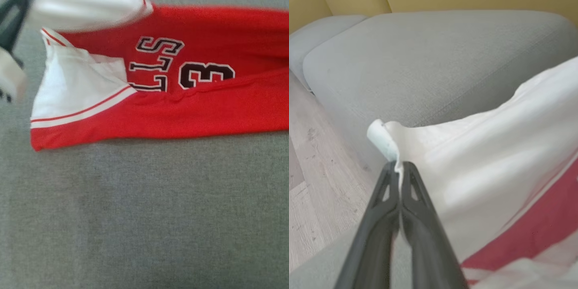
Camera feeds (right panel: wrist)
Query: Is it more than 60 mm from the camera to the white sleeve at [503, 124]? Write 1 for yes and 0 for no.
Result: 1
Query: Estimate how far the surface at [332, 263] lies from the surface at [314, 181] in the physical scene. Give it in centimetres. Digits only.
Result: 78.7
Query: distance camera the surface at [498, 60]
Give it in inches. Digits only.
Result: 20.8
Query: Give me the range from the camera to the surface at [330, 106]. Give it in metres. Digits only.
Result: 0.777
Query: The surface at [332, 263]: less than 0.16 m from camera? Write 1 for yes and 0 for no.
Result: 0
